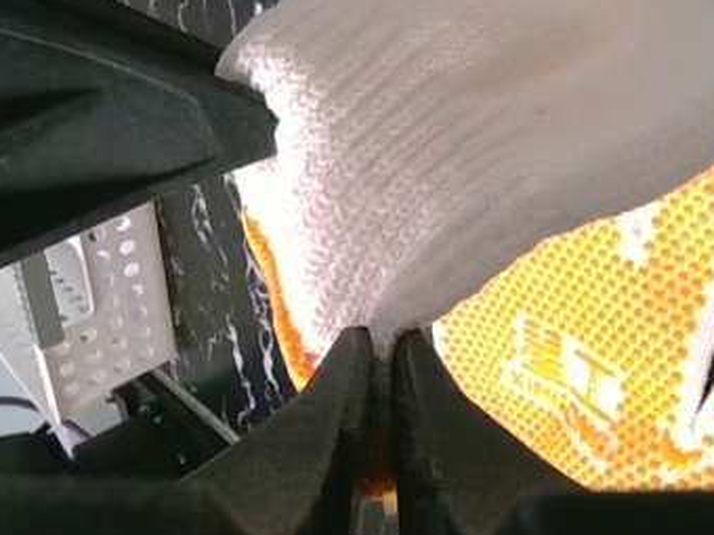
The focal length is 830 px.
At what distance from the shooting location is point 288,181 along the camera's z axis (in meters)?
0.160

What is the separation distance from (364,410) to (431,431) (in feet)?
0.051

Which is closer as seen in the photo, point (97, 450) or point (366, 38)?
point (366, 38)

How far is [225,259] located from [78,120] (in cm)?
26.0

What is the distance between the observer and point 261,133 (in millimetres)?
162

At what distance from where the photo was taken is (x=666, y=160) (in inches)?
5.17

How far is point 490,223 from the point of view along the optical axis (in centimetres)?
13.8

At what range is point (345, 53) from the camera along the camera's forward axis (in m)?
0.155

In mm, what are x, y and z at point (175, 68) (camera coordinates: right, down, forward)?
(-35, -38, 158)

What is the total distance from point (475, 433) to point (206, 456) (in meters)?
0.451

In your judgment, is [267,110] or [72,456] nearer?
[267,110]

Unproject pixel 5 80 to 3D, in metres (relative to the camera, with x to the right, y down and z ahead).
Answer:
(-0.066, -0.035, 0.157)

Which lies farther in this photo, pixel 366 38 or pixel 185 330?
pixel 185 330

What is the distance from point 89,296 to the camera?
453 millimetres

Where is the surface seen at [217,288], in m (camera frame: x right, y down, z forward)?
(-0.074, 0.011, 0.443)

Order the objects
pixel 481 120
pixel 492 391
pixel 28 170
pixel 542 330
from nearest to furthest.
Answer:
pixel 481 120, pixel 28 170, pixel 542 330, pixel 492 391

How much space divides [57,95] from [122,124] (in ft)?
0.043

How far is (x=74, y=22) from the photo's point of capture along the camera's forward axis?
155mm

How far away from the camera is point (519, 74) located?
147 mm

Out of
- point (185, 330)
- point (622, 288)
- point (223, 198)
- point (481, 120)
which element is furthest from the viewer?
point (185, 330)

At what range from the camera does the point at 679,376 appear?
205mm

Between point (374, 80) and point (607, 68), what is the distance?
4.2 centimetres

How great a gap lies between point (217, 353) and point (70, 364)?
7.9cm
